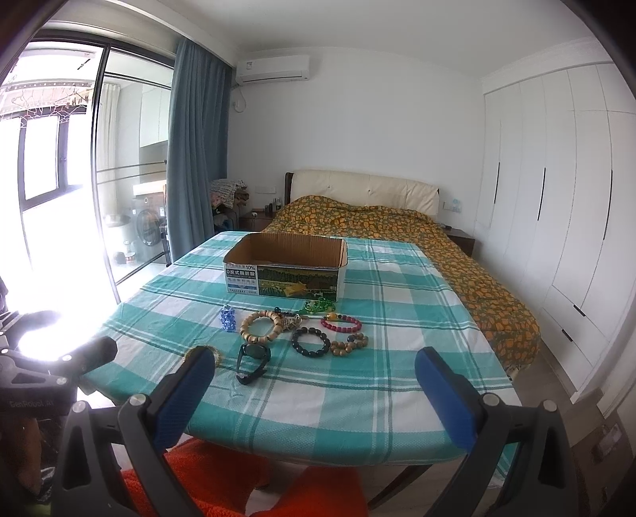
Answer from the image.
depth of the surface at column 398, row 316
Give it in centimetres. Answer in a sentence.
Measured from the camera, the surface at column 398, row 316 is 51.0 cm away.
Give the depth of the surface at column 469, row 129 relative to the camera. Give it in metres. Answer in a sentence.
From the lens, the surface at column 469, row 129 is about 2.081 m away.
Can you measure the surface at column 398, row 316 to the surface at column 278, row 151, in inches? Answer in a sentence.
The surface at column 398, row 316 and the surface at column 278, row 151 are 102.2 in apart.
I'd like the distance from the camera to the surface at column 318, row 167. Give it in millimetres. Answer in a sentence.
In camera coordinates, the surface at column 318, row 167 has a depth of 2560 mm.
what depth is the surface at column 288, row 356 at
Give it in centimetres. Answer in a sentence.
The surface at column 288, row 356 lies at roughly 39.5 cm from the camera.
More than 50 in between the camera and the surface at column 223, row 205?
yes
